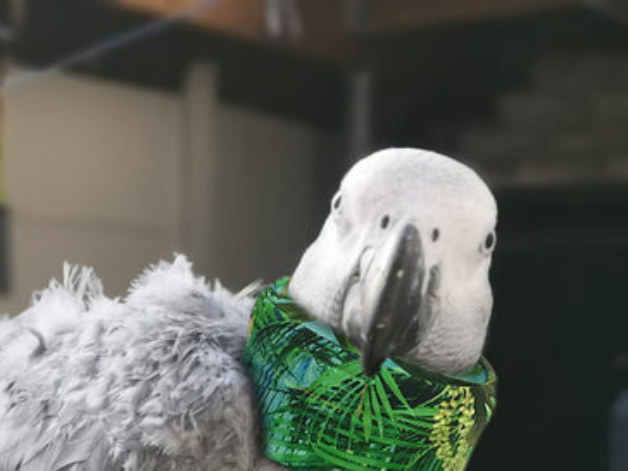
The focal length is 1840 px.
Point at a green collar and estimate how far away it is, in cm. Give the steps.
Pixel: (361, 411)
Opposite edges: (245, 351), (464, 466)
Size in the image = √((464 − 245)² + (466 − 351)²) = 247 px
Real size ≈ 8.5 cm
Depth = focal length × real size ÷ size in the image = 1840 × 8.5 ÷ 247 = 63.3 cm
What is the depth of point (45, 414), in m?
0.71
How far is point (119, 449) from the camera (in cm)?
66.9
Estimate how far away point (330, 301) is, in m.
0.62
